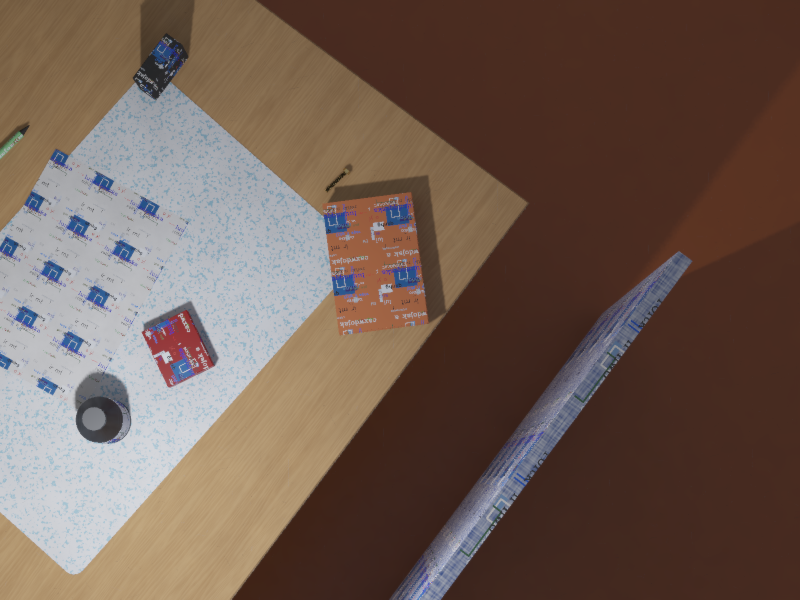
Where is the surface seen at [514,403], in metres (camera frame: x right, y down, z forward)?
(0.190, 0.171, 3.646)

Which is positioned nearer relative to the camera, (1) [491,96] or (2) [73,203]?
(2) [73,203]

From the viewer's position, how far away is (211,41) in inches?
119.54

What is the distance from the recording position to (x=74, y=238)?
3.01 meters

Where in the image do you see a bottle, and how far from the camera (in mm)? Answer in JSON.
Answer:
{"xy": [103, 420], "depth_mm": 2847}

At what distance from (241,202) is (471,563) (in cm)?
89.7

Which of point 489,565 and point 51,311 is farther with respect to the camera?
point 489,565

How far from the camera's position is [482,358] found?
11.981 feet

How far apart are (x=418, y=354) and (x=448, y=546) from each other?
803 mm

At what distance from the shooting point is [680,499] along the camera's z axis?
3633mm

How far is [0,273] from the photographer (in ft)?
9.88

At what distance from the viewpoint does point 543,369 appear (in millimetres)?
3650

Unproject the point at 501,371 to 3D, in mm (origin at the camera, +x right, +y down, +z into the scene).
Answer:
(168, 119, 3650)

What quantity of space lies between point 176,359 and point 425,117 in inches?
34.64

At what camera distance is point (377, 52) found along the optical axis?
3693 millimetres

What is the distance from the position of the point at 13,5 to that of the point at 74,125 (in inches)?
7.42

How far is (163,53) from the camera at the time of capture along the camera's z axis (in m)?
2.94

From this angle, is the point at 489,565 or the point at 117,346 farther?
the point at 489,565

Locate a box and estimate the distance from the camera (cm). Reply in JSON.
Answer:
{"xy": [178, 349], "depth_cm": 297.3}
